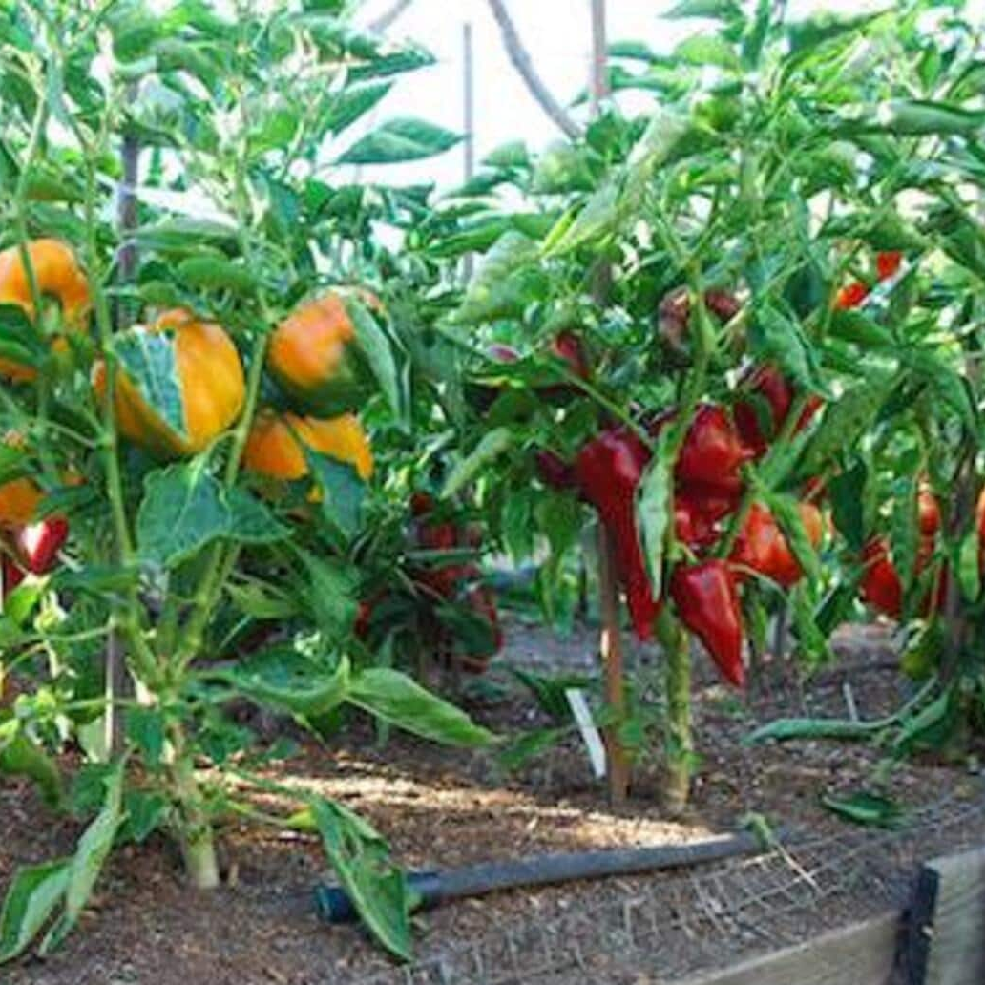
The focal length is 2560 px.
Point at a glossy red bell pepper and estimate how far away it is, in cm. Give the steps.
Position in the image: (713, 614)
Edges: (695, 566), (741, 687)
Apparent size = √((741 − 695)² + (687 − 566)²) = 129 px
Actual size ≈ 12.5 cm
Distance from the camera = focal length × actual size ÷ apparent size = 2560 × 12.5 ÷ 129 = 248.1 cm
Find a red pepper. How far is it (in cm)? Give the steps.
Position in the image: (616, 513)
Edges: (605, 430), (645, 639)
Apparent size = √((645 − 605)² + (639 − 430)²) = 213 px
Actual size ≈ 20.7 cm
Distance from the camera = focal length × actual size ÷ apparent size = 2560 × 20.7 ÷ 213 = 248.8 cm
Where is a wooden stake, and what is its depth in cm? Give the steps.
Position in the image: (610, 671)
Edges: (603, 528), (621, 803)
Apparent size = √((621 − 603)² + (803 − 528)²) = 276 px
Actual size ≈ 28.3 cm
Distance from the camera = focal length × actual size ÷ apparent size = 2560 × 28.3 ÷ 276 = 262.5 cm
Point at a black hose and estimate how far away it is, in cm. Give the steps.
Position in the image: (542, 872)
Edges: (315, 905), (769, 843)
Apparent size = √((769 − 315)² + (905 − 843)²) = 458 px
Actual size ≈ 43.5 cm
Distance from the camera = focal length × actual size ÷ apparent size = 2560 × 43.5 ÷ 458 = 243.1 cm
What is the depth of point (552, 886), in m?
2.441
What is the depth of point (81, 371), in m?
2.236
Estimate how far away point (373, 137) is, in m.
2.313
